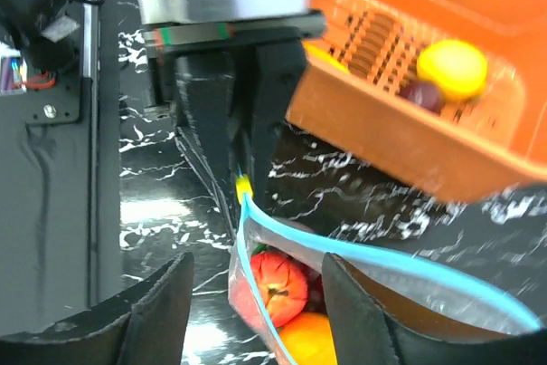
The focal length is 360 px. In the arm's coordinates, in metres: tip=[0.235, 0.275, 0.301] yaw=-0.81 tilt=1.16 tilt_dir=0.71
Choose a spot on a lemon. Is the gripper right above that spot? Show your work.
Lemon: at (451, 63)
Spot straight below the gripper: (234, 298)
Offset right in the picture ~ 0.262 m
Offset up in the picture ~ 0.275 m
Picture right, in the arm's axes = (cos(yaw), sin(yaw)) = (cos(-0.81), sin(-0.81)) = (0.689, -0.724)
Picture up, in the arm's axes = (-sin(yaw), cos(yaw)) = (0.724, 0.689)
Move = offset right * picture right + offset up * picture up = 0.262 * (0.689, -0.724) + 0.275 * (0.724, 0.689) = (0.380, 0.000) m
Goal = tip + move = (0.235, 0.275) + (0.380, 0.000) = (0.615, 0.275) m
Distance to move = sqrt(0.380**2 + 0.000**2) = 0.380 m
Lined up (within 0.02 m)? 0.380 >= 0.02, so no
